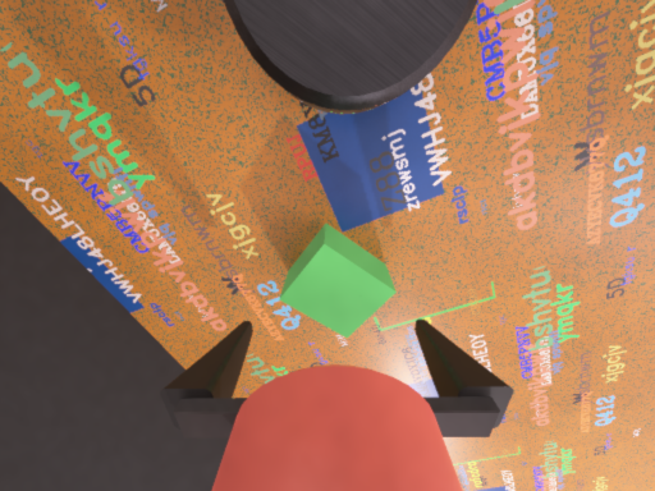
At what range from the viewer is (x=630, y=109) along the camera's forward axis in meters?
0.12

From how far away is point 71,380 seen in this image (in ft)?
1.18

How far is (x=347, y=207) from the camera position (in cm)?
13.9

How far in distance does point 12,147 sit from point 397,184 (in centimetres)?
20.7

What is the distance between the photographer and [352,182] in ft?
0.44

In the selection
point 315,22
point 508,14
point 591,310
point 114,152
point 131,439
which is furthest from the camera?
point 131,439

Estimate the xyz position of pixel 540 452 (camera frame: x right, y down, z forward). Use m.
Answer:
(0.216, 0.210, 0.246)

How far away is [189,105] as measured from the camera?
11.9 centimetres

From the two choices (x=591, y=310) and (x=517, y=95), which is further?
(x=591, y=310)

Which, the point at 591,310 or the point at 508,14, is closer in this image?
the point at 508,14

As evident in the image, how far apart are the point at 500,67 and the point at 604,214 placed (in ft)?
0.34

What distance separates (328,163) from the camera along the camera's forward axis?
0.423 feet

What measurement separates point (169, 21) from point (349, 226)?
12.5cm

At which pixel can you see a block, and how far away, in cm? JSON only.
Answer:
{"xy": [337, 283], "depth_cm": 12.7}

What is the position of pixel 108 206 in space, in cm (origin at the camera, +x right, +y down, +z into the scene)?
(-12.9, -2.3, 14.2)

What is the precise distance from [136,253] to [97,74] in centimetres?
9.6

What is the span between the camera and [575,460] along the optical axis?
25.2 centimetres

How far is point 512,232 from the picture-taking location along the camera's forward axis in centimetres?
14.4
